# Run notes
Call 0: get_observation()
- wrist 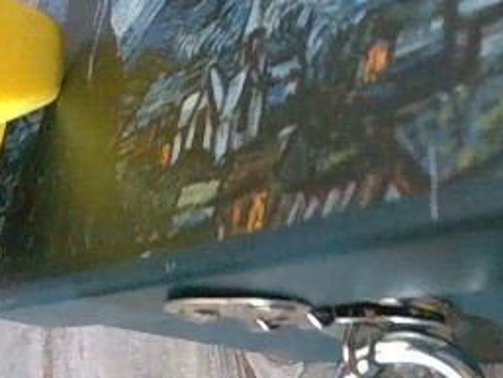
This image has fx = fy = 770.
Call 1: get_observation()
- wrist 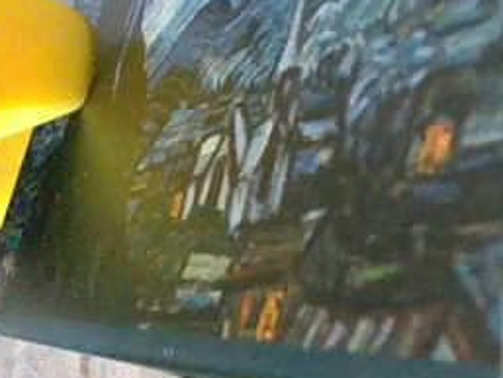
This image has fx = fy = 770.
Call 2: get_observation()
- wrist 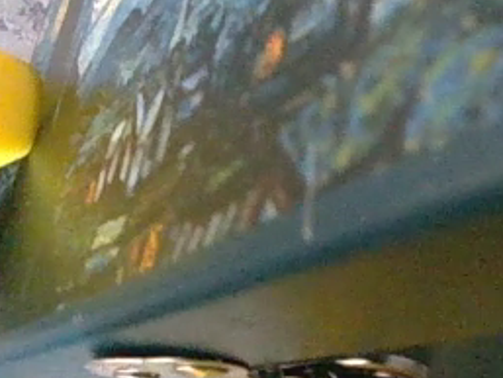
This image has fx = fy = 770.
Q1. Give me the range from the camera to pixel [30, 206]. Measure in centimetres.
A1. 11.3 centimetres

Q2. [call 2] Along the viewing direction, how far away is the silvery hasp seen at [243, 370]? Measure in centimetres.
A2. 7.9 centimetres

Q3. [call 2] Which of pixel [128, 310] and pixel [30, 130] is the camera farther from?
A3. Pixel [30, 130]

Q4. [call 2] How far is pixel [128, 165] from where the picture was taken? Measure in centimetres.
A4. 7.6 centimetres

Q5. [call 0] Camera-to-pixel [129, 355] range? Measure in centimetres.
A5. 26.5 centimetres

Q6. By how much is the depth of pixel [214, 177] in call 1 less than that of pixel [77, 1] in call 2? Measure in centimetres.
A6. 7.1 centimetres

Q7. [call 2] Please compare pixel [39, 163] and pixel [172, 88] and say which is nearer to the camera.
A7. Pixel [172, 88]

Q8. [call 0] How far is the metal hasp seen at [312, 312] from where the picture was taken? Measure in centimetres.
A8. 8.7 centimetres

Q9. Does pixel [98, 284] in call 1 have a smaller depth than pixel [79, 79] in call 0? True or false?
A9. True

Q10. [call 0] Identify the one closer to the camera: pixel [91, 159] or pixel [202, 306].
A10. Pixel [202, 306]

